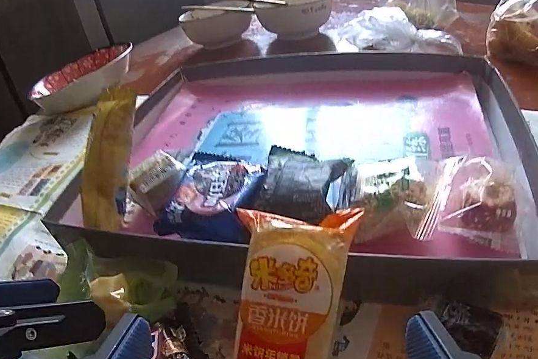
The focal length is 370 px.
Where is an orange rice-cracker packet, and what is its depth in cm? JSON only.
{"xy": [278, 326], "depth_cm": 13.2}
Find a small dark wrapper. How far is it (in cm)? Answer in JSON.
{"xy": [471, 326], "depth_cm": 13.5}
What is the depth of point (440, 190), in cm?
17.0
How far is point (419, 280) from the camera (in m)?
0.16
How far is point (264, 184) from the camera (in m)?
0.19
